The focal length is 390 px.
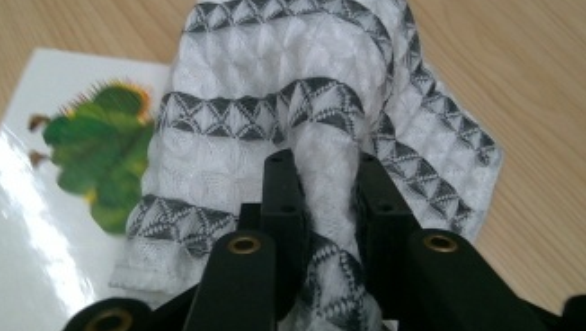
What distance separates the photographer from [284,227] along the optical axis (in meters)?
0.07

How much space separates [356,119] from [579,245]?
119 millimetres

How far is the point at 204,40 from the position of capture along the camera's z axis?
132 millimetres

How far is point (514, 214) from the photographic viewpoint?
0.510 ft

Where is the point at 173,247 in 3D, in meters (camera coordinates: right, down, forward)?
(-0.031, 0.021, 0.100)

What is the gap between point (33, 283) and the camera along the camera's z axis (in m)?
0.12

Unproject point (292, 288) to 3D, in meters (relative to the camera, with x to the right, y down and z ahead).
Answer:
(0.000, 0.024, 0.077)

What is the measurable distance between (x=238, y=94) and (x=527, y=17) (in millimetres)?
174

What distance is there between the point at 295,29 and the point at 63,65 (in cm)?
10.5

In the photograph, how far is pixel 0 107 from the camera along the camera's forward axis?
14.6 cm

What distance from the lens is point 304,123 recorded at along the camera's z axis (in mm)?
96

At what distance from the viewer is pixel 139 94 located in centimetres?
15.6

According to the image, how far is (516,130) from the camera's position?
0.569ft

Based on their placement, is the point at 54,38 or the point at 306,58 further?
the point at 54,38

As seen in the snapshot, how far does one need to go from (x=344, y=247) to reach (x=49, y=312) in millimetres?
98

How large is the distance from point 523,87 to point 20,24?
230 mm

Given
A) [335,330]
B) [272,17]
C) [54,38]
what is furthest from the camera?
[54,38]

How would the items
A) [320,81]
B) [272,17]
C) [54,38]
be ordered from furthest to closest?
1. [54,38]
2. [272,17]
3. [320,81]

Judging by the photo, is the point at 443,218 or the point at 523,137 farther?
the point at 523,137

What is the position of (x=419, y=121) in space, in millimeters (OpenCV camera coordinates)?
(50, -17, 154)

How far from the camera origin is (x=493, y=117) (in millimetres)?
175

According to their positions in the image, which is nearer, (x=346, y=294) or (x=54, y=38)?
(x=346, y=294)

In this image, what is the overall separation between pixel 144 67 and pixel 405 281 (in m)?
0.14
